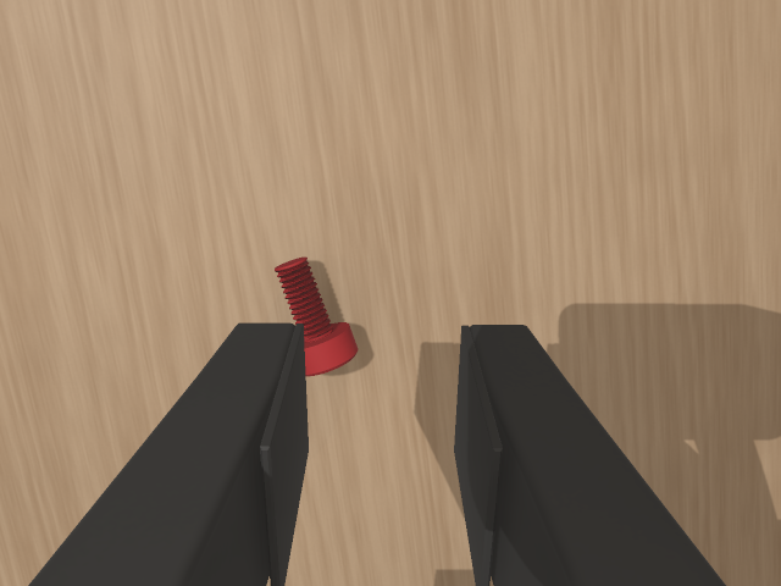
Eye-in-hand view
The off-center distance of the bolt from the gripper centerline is 2 centimeters to the left.
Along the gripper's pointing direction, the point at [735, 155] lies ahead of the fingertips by 10 centimeters.
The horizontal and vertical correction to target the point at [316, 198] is 2 centimeters to the left and 1 centimeter up.
